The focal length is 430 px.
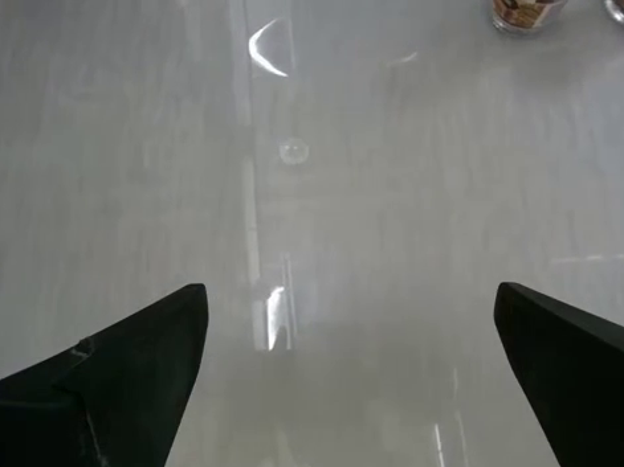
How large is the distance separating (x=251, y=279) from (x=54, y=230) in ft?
0.370

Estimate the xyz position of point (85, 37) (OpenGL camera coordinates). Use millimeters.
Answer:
(-141, 122, -270)

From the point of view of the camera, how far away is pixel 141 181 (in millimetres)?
244

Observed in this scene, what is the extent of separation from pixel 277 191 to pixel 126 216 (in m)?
0.084

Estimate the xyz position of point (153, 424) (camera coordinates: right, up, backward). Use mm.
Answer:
(-29, -34, -78)

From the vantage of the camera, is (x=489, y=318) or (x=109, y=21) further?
(x=109, y=21)

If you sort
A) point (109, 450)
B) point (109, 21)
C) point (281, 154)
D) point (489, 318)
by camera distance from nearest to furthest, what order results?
1. point (109, 450)
2. point (489, 318)
3. point (281, 154)
4. point (109, 21)

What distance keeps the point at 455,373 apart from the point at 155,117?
218mm

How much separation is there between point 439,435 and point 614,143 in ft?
0.622

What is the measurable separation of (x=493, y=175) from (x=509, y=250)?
0.043 metres

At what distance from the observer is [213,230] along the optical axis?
236 mm

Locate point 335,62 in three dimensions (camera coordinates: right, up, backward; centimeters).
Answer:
(1.4, 10.3, -26.0)

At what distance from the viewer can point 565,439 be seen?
8.4cm

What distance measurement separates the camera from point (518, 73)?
25.4 cm

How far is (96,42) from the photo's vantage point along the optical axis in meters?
0.269

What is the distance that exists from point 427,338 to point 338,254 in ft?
0.205

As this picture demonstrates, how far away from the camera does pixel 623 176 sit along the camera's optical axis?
0.236m

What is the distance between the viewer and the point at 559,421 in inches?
3.34

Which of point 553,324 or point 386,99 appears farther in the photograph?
point 386,99

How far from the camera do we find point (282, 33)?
0.266 metres

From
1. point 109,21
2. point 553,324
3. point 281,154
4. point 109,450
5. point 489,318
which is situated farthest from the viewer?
point 109,21

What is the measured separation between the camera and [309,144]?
9.71 inches

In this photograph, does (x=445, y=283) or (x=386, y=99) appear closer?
(x=445, y=283)
